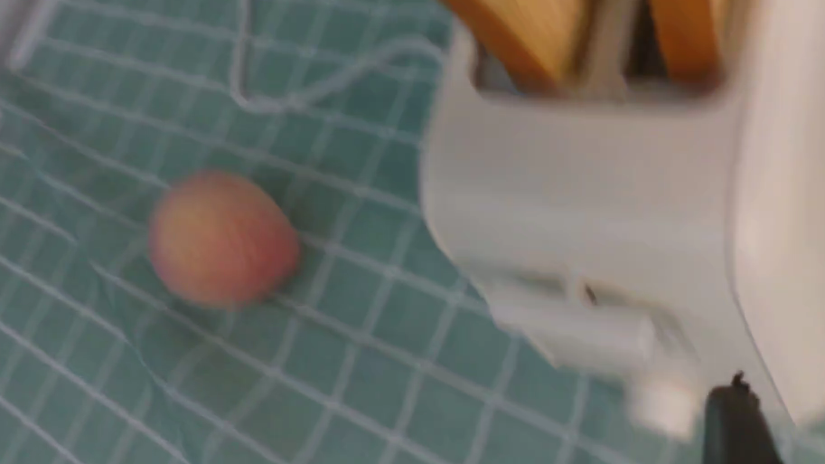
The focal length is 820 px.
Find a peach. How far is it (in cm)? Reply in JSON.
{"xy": [221, 235], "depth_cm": 48.8}
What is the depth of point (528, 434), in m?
0.416
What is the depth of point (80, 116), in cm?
72.3
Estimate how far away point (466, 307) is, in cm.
46.2
